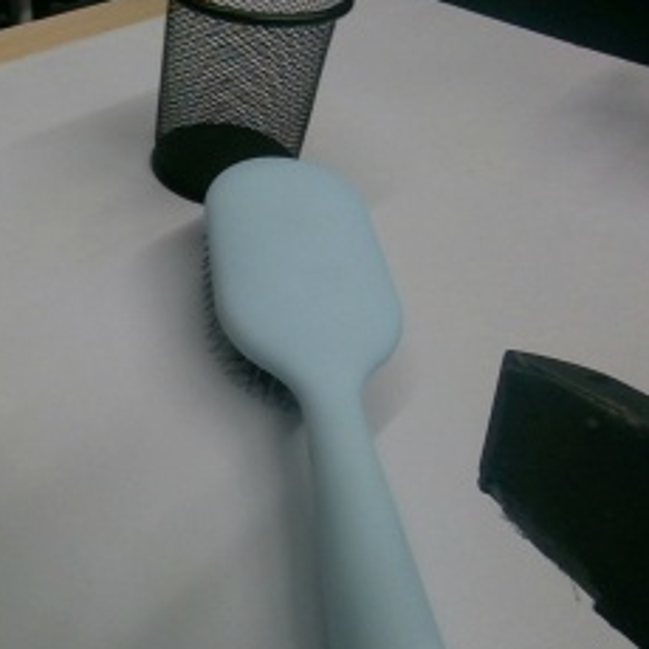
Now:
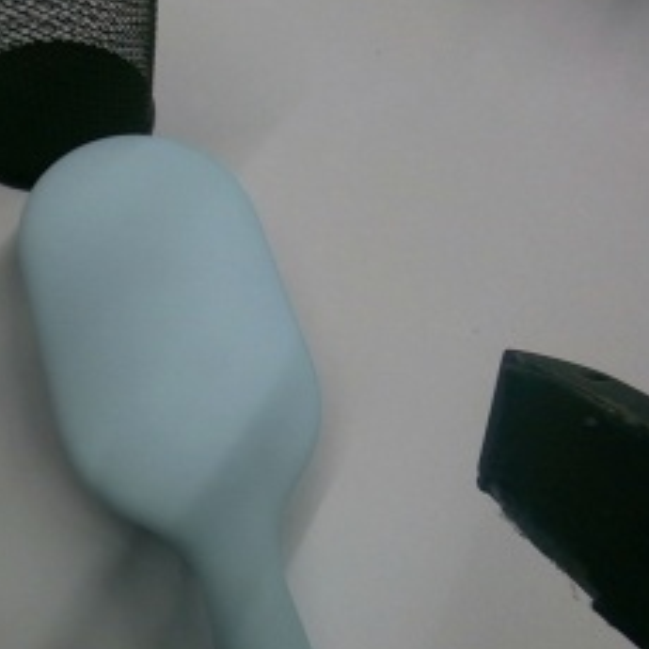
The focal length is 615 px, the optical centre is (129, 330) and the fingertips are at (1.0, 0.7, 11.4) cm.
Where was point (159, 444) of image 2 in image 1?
[285, 314]
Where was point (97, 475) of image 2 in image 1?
[239, 325]
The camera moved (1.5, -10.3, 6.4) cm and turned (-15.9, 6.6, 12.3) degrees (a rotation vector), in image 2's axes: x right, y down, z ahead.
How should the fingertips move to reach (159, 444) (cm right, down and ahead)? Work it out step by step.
Same point in image 1: (285, 314)
Lens distortion: small
With the camera's turn undone = (285, 314) rotated by (15.9, -6.6, -12.3) degrees = (192, 114)
Disparity in y = 114 - 444 = -330 px
Pixels from centre = 114 - 330 = -216 px
Depth = (focal length * move down - pixels from centre * move ahead) / disparity = (615 * (-10.3) - (-216) * 6.4) / (-330) = (-6334.5 - (-1382.4)) / (-330) = -4952.1 / (-330) = 15.0 cm
Right of the camera = (x - centre x) * depth / focal length = (159 - 129) * 15.0 / 615 = 0.7 cm
Down from the camera = (y - centre y) * depth / focal length = (444 - 330) * 15.0 / 615 = 2.8 cm
From the fingertips = (right, down, depth) - fingertips = (0.7, 2.8, 15.0) - (1.0, 0.7, 11.4) = (-0.3, 2.1, 3.6) cm
Between the fingers? no
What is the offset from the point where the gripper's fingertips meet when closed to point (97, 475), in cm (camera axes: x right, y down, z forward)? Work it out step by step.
Same point in image 1: (239, 325)
Lens distortion: small
With the camera's turn undone = (239, 325) rotated by (15.9, -6.6, -12.3) degrees = (148, 135)
Disparity in y = 135 - 475 = -340 px
Pixels from centre = 135 - 330 = -195 px
Depth = (focal length * move down - pixels from centre * move ahead) / disparity = (615 * (-10.3) - (-195) * 6.4) / (-340) = (-6334.5 - (-1248)) / (-340) = -5086.5 / (-340) = 15.0 cm
Right of the camera = (x - centre x) * depth / focal length = (97 - 129) * 15.0 / 615 = -0.8 cm
Down from the camera = (y - centre y) * depth / focal length = (475 - 330) * 15.0 / 615 = 3.5 cm
From the fingertips = (right, down, depth) - fingertips = (-0.8, 3.5, 15.0) - (1.0, 0.7, 11.4) = (-1.8, 2.8, 3.6) cm
Between the fingers? no
